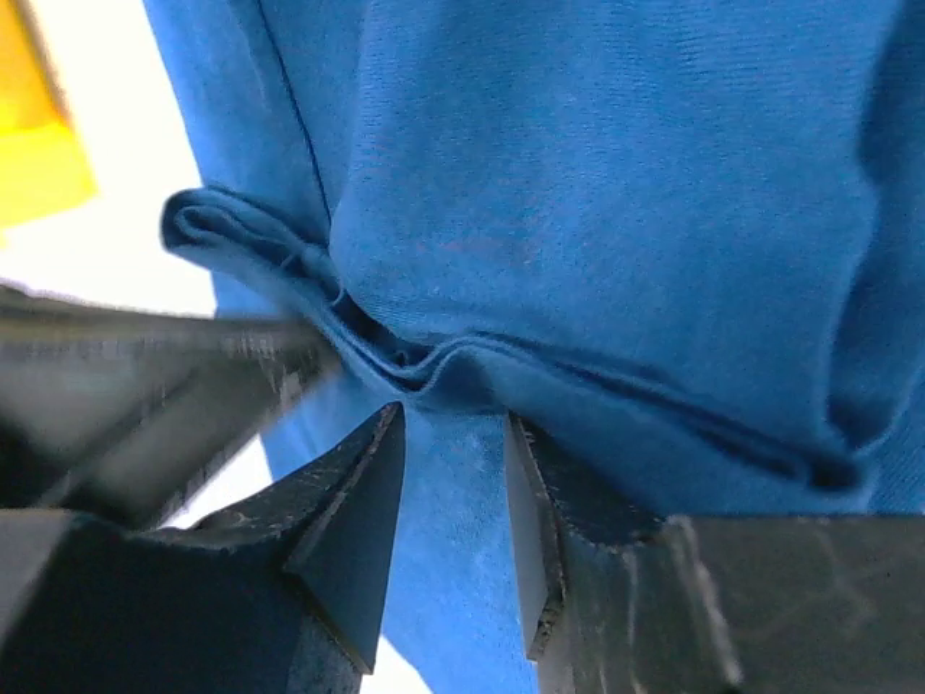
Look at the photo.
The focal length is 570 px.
Prompt: hey, in this photo is the yellow bin at [46, 177] on the left or right side of the blue cloth at [627, 224]?
Response: Left

Prompt: Seen from the camera, does the yellow bin at [46, 177] appear farther or closer than the blue cloth at [627, 224]?
Response: Farther

